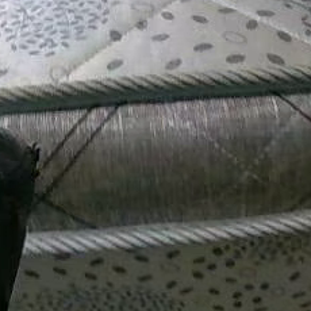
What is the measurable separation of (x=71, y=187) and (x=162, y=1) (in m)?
0.109

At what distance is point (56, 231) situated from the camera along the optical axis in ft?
0.848

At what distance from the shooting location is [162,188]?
248mm

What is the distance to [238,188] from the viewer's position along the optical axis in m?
0.249

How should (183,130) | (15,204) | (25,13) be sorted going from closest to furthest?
(15,204) < (183,130) < (25,13)

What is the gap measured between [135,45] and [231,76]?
0.167 feet

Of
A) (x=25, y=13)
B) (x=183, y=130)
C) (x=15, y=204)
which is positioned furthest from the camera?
(x=25, y=13)

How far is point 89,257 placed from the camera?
0.877 ft

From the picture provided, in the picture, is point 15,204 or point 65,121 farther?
point 65,121

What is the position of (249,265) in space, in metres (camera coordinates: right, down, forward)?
(0.048, 0.056, 0.284)

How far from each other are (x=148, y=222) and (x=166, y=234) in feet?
0.034

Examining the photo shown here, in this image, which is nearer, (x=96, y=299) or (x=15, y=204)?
(x=15, y=204)

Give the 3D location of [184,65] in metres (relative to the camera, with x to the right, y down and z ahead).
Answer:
(0.013, -0.041, 0.252)

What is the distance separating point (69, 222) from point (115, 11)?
4.26 inches

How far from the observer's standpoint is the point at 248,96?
242mm

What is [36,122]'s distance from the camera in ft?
0.786

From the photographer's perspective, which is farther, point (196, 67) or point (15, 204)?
point (196, 67)

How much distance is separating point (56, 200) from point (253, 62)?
10.8cm

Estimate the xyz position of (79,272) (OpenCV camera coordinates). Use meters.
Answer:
(-0.037, 0.057, 0.276)

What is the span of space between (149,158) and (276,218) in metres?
0.067

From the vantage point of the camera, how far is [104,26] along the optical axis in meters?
0.273

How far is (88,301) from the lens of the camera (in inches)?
11.71

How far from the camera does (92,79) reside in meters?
0.247
